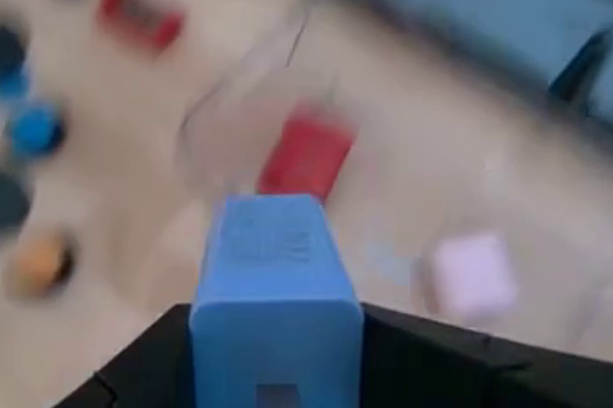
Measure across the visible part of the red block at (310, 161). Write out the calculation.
True size: about 4.5 cm
Endpoints: (275, 145), (338, 175)
Apparent size = sqrt((338 - 275)^2 + (175 - 145)^2) = 70 px
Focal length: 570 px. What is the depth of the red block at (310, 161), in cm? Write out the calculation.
Distance from the camera = focal length * true size / apparent size = 570 * 4.5 / 70 = 36.6 cm
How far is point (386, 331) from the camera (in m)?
0.09
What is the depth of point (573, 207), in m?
0.39
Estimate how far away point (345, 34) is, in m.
0.45
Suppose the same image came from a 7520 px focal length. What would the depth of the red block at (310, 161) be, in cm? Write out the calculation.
Distance from the camera = focal length * true size / apparent size = 7520 * 4.5 / 70 = 483.4 cm
